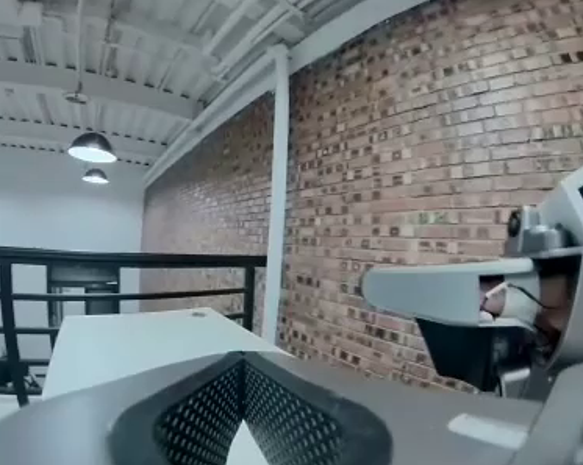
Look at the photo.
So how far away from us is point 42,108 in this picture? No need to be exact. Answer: The distance between the camera and point 42,108 comes out to 2.2 m.
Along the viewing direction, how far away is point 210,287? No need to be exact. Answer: Looking through the camera, point 210,287 is about 2.4 m away.
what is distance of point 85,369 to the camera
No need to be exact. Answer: The z-distance from the camera to point 85,369 is 0.4 m.
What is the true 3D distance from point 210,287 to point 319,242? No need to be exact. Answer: The direct distance between point 210,287 and point 319,242 works out to 1.5 m.
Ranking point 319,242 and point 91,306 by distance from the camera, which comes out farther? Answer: Comparing how far point 319,242 and point 91,306 are from the camera, the farther is point 91,306.
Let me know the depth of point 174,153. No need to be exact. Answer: The z-distance from the camera to point 174,153 is 3.6 m.
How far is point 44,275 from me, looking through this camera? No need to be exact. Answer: In this image, the depth of point 44,275 is roughly 3.6 m.
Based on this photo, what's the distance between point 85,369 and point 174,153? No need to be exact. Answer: Straight-line distance, point 85,369 to point 174,153: 3.9 m.
